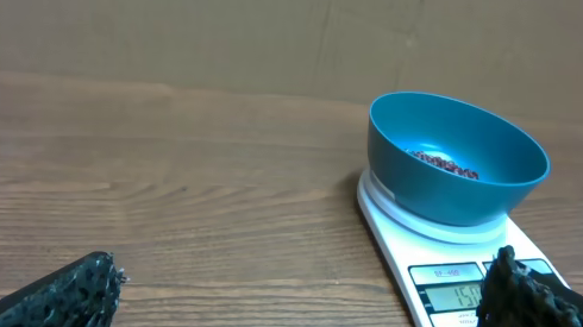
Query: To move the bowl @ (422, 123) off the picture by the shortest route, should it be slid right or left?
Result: Right
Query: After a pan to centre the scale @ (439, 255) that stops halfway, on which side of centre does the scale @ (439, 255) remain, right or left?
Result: Right
